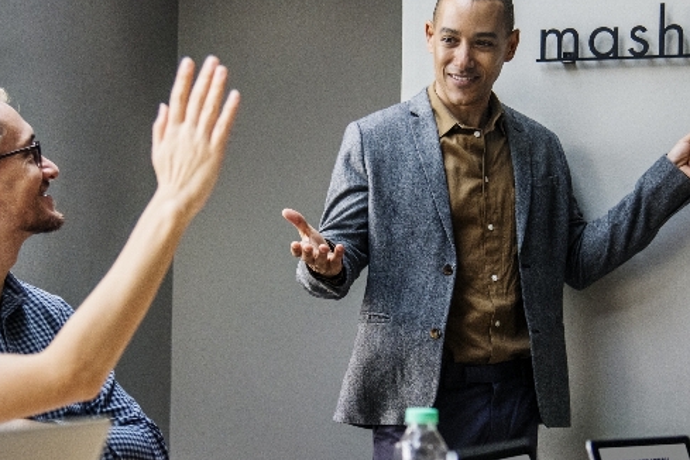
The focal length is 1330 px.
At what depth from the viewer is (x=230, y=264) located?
5.61m

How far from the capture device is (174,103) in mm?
1537

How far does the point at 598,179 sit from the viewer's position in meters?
3.20

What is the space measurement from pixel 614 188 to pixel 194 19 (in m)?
2.93

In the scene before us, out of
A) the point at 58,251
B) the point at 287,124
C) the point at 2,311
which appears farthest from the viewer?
the point at 287,124

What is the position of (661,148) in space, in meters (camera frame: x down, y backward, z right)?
(-0.19, -3.16, 0.74)

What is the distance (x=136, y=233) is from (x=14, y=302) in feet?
3.56

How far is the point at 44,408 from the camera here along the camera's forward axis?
4.77 feet

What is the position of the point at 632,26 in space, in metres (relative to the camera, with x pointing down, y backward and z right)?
(-0.48, -3.18, 0.68)

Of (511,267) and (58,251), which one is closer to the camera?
(511,267)

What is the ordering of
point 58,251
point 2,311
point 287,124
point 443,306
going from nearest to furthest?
1. point 2,311
2. point 443,306
3. point 58,251
4. point 287,124

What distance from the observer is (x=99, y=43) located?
491cm

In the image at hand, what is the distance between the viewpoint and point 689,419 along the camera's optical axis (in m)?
3.12

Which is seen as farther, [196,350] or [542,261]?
[196,350]

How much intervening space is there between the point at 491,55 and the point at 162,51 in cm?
274

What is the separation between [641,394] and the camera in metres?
3.15

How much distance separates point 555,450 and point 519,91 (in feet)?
2.87

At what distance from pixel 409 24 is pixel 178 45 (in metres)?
2.53

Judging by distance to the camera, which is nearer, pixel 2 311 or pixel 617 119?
pixel 2 311

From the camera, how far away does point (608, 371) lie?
10.4ft

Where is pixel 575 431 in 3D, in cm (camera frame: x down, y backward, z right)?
(48, -319, 55)

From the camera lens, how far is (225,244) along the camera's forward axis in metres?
5.62

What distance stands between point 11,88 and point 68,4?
56 centimetres
